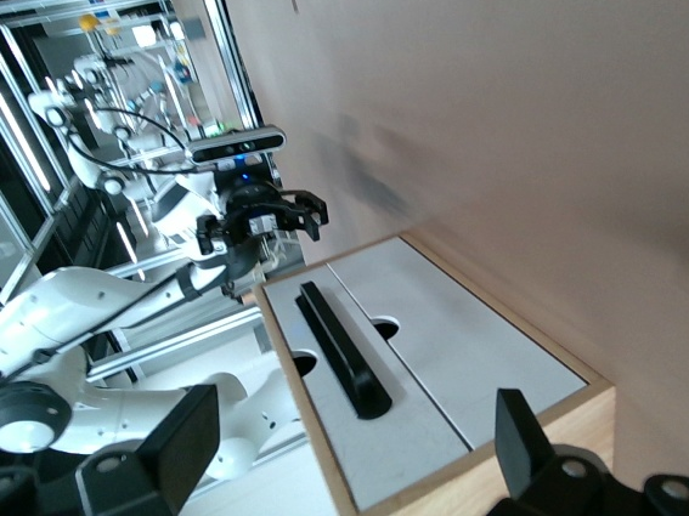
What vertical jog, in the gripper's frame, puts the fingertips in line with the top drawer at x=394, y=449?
down by 103 millimeters

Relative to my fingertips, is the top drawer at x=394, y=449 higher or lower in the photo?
lower

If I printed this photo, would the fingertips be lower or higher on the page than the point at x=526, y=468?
higher

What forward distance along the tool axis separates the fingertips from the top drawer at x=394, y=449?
132 millimeters

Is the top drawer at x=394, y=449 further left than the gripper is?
no

